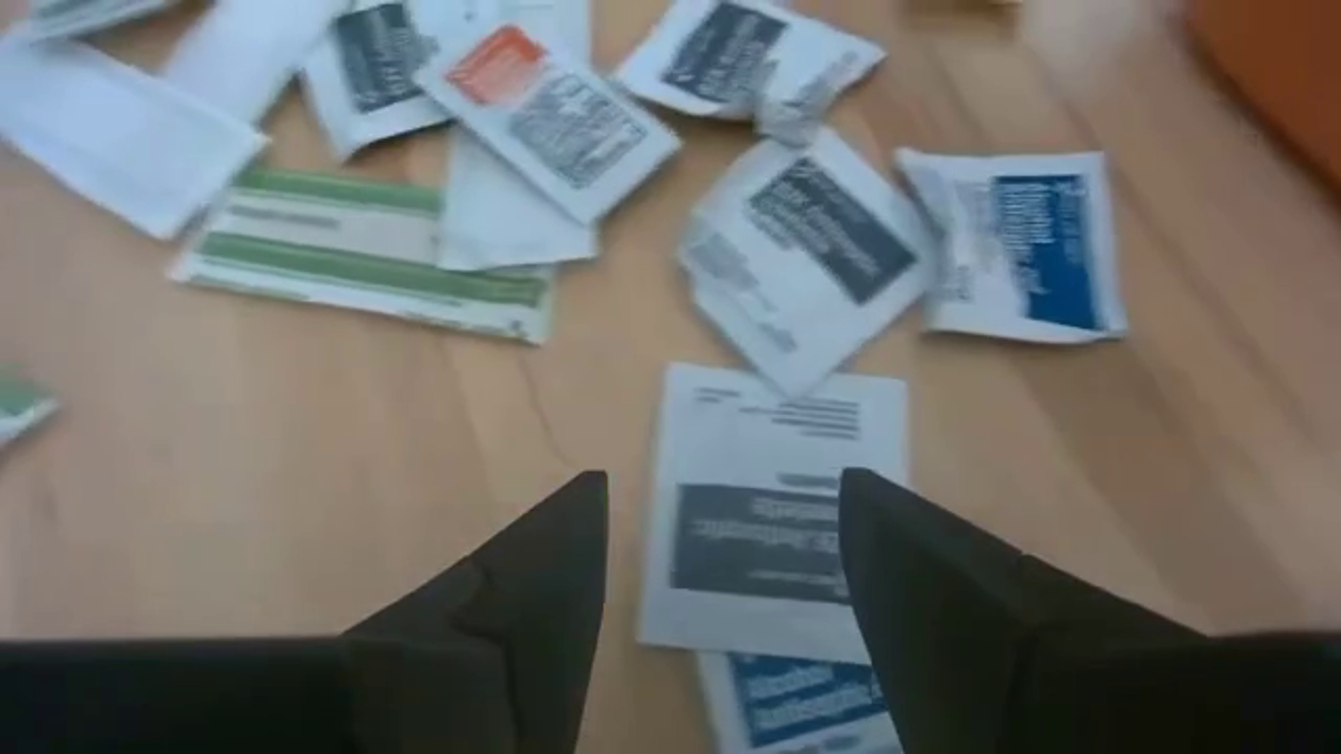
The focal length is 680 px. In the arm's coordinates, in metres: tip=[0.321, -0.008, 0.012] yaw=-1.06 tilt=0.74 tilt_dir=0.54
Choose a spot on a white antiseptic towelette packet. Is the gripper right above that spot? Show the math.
White antiseptic towelette packet: pixel (757, 449)
Spot straight below the gripper: (722, 522)
Error right in the image: about 0.008 m
Error up in the image: about 0.014 m
Image right, in the arm's axes = (cos(yaw), sin(yaw)) = (cos(-1.06), sin(-1.06)) = (0.489, -0.872)
Image up, in the arm's axes = (-sin(yaw), cos(yaw)) = (0.872, 0.489)
Move = error right * image right + error up * image up = 0.008 * (0.489, -0.872) + 0.014 * (0.872, 0.489) = (0.016, 0.000) m
New position = tip + move = (0.321, -0.008) + (0.016, 0.000) = (0.337, -0.008) m
Length of the move = sqrt(0.016^2 + 0.000^2) = 0.016 m
Lined up (within 0.02 m)? 0.016 < 0.02, so yes
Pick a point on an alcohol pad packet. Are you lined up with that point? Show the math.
Alcohol pad packet: pixel (570, 132)
Spot straight below the gripper: (722, 522)
Error right in the image: about -0.032 m
Error up in the image: about 0.089 m
Image right, in the arm's axes = (cos(yaw), sin(yaw)) = (cos(-1.06), sin(-1.06)) = (0.489, -0.872)
Image up, in the arm's axes = (-sin(yaw), cos(yaw)) = (0.872, 0.489)
Move = error right * image right + error up * image up = -0.032 * (0.489, -0.872) + 0.089 * (0.872, 0.489) = (0.062, 0.071) m
New position = tip + move = (0.321, -0.008) + (0.062, 0.071) = (0.383, 0.063) m
Length of the move = sqrt(0.062^2 + 0.071^2) = 0.094 m
Lined up (within 0.02 m)? 0.094 >= 0.02, so no
